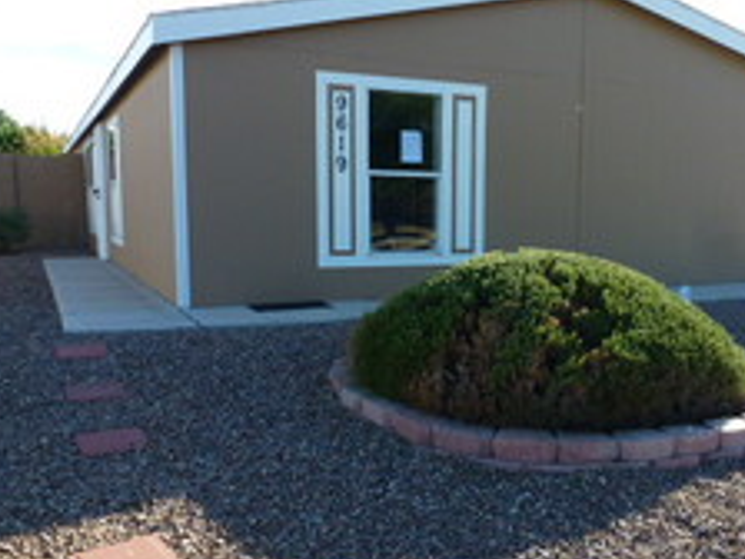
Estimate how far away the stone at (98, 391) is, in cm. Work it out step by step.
Endpoints: (66, 393), (124, 389)
Actual span: about 33.2 cm
Span in the image = sqrt((124 - 66)^2 + (393 - 389)^2) = 58 px
Focal length: about 830 px
Distance from the camera = focal length * actual span / span in the image = 830 * 33.2 / 58 = 475.1 cm
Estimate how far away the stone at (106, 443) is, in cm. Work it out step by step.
Endpoints: (76, 446), (145, 436)
Actual span: about 34.1 cm
Span in the image = sqrt((145 - 76)^2 + (446 - 436)^2) = 70 px
Distance from the camera = focal length * actual span / span in the image = 830 * 34.1 / 70 = 404.3 cm
